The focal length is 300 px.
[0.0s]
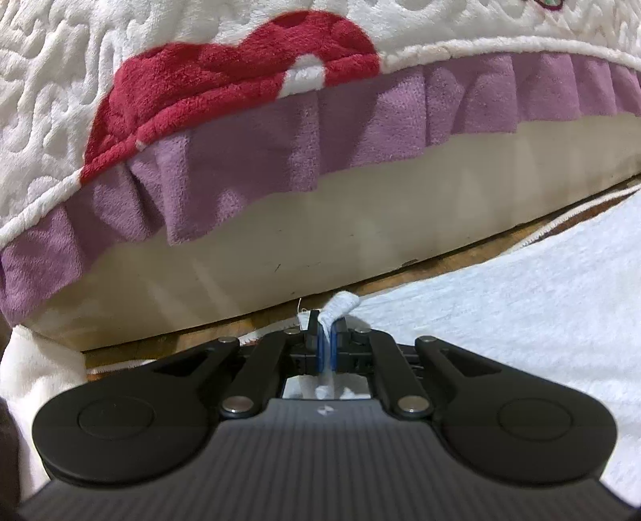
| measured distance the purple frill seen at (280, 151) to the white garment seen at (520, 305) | 16 centimetres. |
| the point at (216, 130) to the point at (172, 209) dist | 4 centimetres. |
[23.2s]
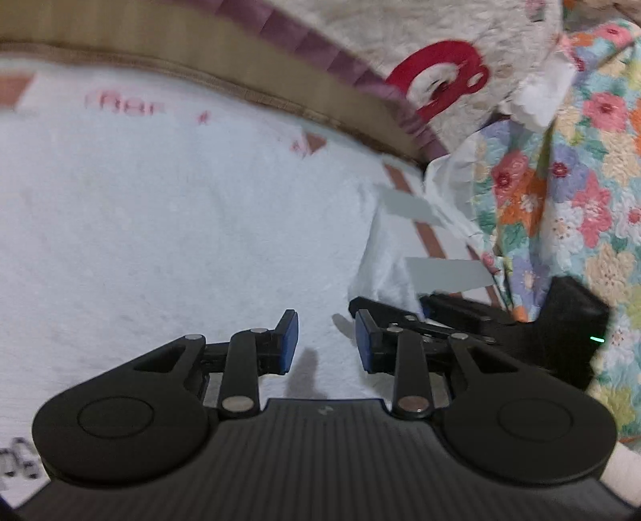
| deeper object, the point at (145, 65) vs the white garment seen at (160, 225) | The point at (145, 65). |
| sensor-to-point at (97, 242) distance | 15 centimetres. |
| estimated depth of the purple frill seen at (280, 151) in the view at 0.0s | 14 centimetres. |
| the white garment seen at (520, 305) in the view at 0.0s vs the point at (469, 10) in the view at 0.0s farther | The white garment seen at (520, 305) in the view at 0.0s. |
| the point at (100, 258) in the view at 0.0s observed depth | 16 centimetres. |
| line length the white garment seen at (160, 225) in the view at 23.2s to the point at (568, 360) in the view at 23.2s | 31 centimetres. |
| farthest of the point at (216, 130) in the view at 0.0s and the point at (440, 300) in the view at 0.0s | The point at (440, 300) in the view at 0.0s. |
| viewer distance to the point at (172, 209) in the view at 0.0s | 12 centimetres. |
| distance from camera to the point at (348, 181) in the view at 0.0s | 16 centimetres. |
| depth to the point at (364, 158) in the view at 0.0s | 15 centimetres. |
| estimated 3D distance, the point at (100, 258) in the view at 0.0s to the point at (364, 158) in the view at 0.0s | 18 centimetres. |
